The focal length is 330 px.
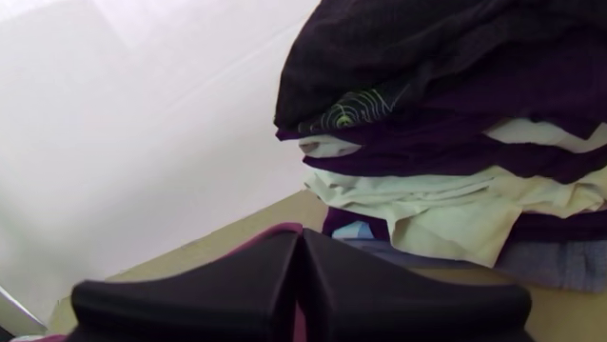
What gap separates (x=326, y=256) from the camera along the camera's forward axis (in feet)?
0.23

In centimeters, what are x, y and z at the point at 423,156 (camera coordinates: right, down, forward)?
(9.0, -1.0, 23.4)

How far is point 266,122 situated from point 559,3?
1.424ft

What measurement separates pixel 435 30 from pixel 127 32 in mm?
429

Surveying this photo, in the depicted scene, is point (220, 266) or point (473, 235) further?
point (473, 235)

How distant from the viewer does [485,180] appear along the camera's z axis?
218 millimetres

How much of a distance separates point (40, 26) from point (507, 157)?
25.01 inches

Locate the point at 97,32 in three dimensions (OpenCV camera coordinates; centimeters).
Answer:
(-31.5, -20.5, 39.3)

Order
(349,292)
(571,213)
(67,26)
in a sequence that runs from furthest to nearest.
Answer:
(67,26)
(571,213)
(349,292)

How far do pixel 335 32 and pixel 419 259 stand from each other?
0.23m

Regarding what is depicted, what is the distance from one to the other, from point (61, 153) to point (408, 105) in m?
0.62

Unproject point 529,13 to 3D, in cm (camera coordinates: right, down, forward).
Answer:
(11.7, -7.9, 12.4)

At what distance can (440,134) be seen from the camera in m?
0.20

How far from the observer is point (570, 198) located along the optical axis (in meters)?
0.18

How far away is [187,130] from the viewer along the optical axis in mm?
501

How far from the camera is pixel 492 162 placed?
19.8 cm

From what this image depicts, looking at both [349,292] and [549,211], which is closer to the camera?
[349,292]

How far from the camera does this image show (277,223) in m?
0.48

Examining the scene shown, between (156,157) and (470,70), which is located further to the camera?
(156,157)

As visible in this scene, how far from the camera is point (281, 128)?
0.934 ft

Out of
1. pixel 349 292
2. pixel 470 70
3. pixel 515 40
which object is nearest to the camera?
pixel 349 292

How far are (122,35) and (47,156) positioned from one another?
1.029 feet

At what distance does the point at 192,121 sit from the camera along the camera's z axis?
493mm
